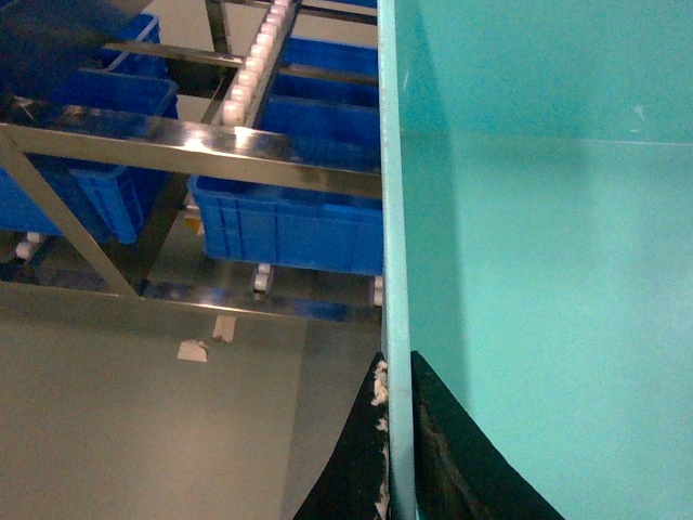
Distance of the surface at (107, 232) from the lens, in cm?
73.0 centimetres

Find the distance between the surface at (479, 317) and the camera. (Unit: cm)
18.2 centimetres

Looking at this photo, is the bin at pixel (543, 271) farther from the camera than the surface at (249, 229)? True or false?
False

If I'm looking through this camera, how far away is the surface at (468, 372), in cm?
17.4 centimetres

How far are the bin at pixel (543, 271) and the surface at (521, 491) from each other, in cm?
14.3 centimetres

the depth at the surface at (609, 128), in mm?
208 millimetres

